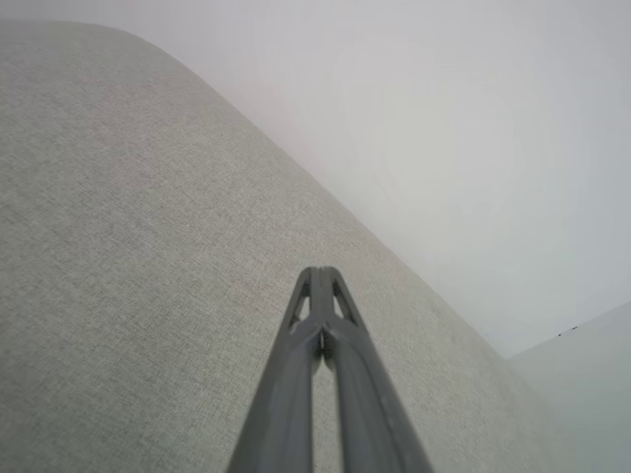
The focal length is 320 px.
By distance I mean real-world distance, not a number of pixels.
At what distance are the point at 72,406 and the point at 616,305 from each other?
979 mm

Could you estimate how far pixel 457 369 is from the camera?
38.3 centimetres

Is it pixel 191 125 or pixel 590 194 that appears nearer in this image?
pixel 191 125

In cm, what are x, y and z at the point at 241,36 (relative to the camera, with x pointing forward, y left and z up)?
(55.3, 12.9, 34.7)

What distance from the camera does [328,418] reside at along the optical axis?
0.725 feet

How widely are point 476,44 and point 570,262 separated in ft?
1.63

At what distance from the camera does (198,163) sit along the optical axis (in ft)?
0.98

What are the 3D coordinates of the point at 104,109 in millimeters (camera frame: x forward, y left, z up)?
(269, 177, 107)

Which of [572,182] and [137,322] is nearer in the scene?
[137,322]

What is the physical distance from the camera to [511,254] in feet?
2.27

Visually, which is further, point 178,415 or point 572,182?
point 572,182

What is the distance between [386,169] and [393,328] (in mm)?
377

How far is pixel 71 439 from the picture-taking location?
0.461 feet

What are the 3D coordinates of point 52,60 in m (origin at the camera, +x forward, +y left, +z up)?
(0.272, 0.228, 0.153)

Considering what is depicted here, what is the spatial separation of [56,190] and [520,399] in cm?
59.8

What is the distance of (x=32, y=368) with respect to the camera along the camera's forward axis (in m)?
0.14

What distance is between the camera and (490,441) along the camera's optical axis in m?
0.34

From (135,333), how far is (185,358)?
0.099 ft

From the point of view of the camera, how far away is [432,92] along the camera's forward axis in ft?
1.79

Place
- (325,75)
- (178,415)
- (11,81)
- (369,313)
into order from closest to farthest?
(178,415)
(11,81)
(369,313)
(325,75)

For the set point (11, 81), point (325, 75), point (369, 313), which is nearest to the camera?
point (11, 81)

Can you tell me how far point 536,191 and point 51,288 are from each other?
2.345 feet

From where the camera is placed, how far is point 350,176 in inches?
25.84
